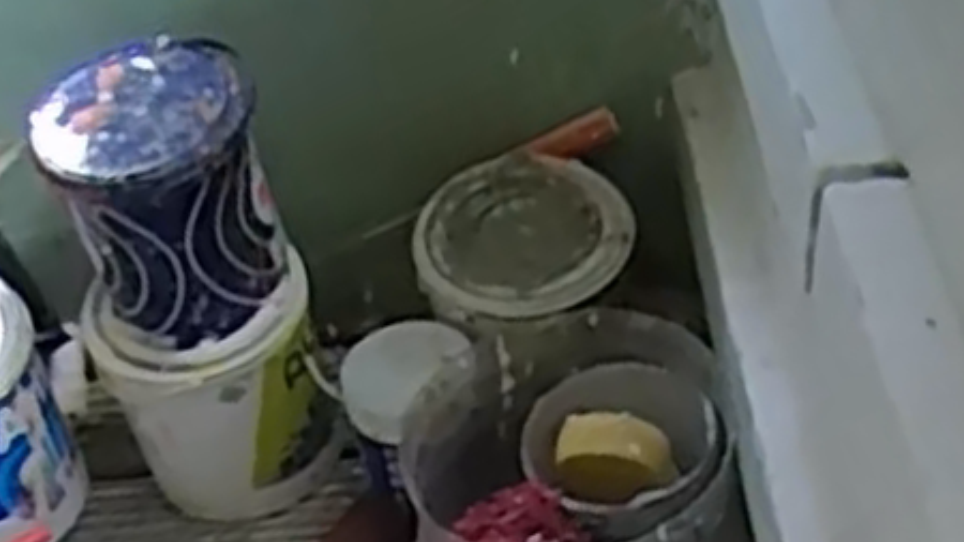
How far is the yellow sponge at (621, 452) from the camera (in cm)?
111.6
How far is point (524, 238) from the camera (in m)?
1.259
